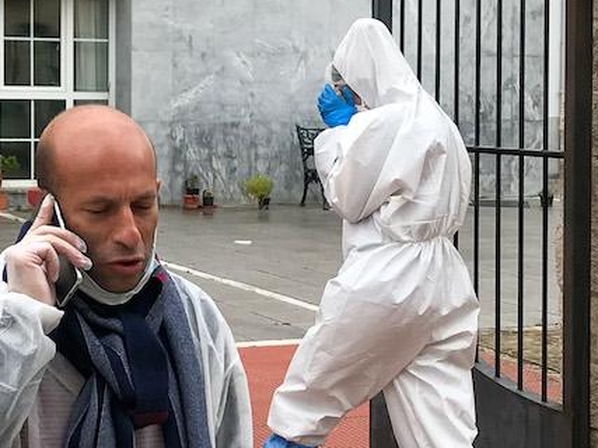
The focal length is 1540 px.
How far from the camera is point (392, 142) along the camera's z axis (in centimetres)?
503

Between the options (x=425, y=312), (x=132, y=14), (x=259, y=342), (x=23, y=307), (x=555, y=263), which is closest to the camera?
(x=23, y=307)

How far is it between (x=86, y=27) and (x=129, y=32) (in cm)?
65

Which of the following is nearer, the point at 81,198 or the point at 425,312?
the point at 81,198

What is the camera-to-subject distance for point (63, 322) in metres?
2.33

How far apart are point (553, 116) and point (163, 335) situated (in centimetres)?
1835

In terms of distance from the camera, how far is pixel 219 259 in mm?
13701

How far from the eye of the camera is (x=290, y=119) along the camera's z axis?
19.2 m

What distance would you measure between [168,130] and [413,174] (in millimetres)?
13599

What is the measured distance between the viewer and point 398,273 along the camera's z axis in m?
4.97

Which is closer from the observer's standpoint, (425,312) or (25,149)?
(425,312)

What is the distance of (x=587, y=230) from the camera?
210 inches

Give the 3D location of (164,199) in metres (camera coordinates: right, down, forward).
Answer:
(-1.65, -0.30, 18.85)

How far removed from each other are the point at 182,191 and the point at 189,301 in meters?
16.2

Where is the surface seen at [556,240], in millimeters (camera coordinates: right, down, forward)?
(2594, 155, 15867)

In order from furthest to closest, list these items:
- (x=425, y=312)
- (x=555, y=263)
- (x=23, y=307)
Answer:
(x=555, y=263) > (x=425, y=312) > (x=23, y=307)

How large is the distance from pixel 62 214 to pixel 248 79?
1661 centimetres

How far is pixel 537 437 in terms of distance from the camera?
5.62 metres

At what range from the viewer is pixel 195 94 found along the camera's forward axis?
18538mm

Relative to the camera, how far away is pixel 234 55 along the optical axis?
1871 centimetres

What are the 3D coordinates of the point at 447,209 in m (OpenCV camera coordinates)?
(0.48, -0.05, 5.09)

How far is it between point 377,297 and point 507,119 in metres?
15.3

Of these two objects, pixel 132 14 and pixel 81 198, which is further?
pixel 132 14
